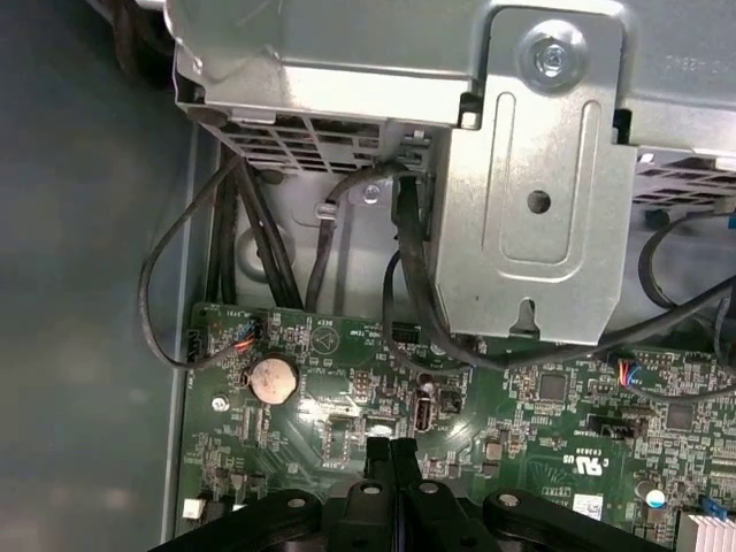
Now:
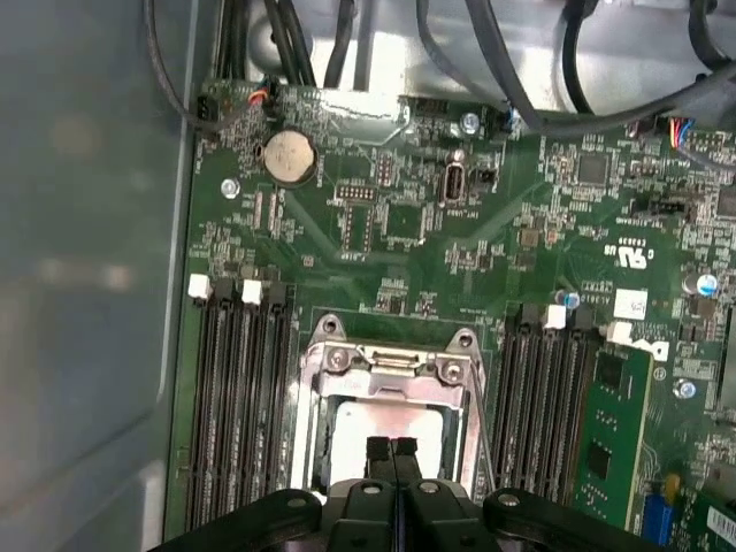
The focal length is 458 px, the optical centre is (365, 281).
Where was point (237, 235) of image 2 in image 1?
[227, 444]
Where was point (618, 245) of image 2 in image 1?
[575, 455]
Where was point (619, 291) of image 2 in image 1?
[577, 495]
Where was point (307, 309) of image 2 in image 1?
hidden
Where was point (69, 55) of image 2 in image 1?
[74, 412]
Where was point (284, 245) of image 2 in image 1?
[270, 454]
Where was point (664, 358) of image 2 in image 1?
out of view
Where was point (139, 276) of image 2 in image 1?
[138, 515]
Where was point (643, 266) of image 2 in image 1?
[599, 473]
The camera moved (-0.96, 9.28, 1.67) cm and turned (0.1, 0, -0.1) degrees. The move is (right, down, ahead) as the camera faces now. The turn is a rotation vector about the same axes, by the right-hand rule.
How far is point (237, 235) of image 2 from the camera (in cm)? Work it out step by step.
In image 1: (227, 444)
Lens distortion: small
With the camera's turn undone = (227, 444) rotated by (-0.1, 0, 0.1) degrees = (227, 445)
Disparity in y = 445 - 235 = 210 px
Pixels from centre = 445 - 281 = 164 px
Depth = (focal length * move down - pixels from centre * move ahead) / disparity = (458 * 9.28 - 164 * 1.67) / 210 = (4250.24 - 273.88) / 210 = 3976.36 / 210 = 18.9 cm
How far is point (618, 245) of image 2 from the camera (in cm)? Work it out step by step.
In image 1: (575, 455)
Lens distortion: small
With the camera's turn undone = (575, 455) rotated by (-0.1, 0, 0.1) degrees = (575, 456)
Disparity in y = 456 - 245 = 211 px
Pixels from centre = 456 - 281 = 175 px
Depth = (focal length * move down - pixels from centre * move ahead) / disparity = (458 * 9.28 - 175 * 1.67) / 211 = (4250.24 - 292.25) / 211 = 3957.99 / 211 = 18.8 cm
